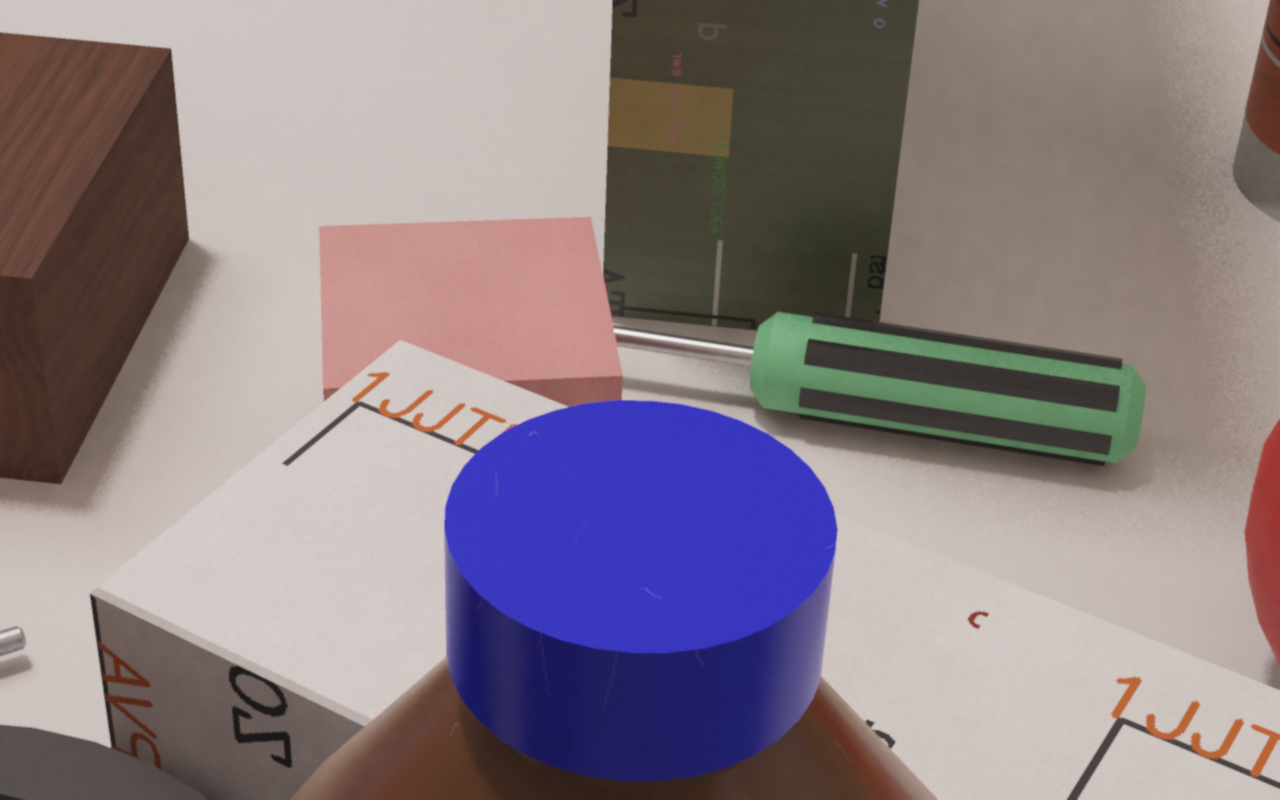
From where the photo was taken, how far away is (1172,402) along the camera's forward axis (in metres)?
0.445

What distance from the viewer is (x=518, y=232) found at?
0.397m

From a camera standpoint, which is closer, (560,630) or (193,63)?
(560,630)

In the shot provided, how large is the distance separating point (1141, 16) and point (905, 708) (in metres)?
0.343

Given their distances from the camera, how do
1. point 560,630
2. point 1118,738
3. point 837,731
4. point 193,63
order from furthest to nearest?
point 193,63, point 1118,738, point 837,731, point 560,630

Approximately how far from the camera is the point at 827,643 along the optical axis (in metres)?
0.284

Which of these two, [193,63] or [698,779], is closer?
[698,779]

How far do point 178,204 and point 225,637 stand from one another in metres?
0.204

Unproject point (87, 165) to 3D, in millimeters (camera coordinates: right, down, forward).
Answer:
(-100, -43, 415)

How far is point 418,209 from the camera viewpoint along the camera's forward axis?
0.491m

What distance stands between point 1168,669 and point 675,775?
5.05 inches

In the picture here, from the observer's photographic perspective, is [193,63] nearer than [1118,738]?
No

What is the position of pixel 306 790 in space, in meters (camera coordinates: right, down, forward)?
(-0.030, 0.035, 0.207)

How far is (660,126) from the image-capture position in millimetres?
433

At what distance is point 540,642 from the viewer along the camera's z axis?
16.4 centimetres

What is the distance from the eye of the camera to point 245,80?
533 millimetres

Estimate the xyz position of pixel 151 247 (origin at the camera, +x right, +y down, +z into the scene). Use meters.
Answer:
(-0.096, -0.030, 0.452)

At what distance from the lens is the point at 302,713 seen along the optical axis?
0.904 feet

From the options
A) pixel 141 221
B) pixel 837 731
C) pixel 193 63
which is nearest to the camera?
pixel 837 731

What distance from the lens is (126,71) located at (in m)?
0.443

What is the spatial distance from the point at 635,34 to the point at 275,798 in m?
0.184

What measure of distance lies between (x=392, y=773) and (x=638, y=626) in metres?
0.033

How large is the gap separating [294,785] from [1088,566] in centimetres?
17.2
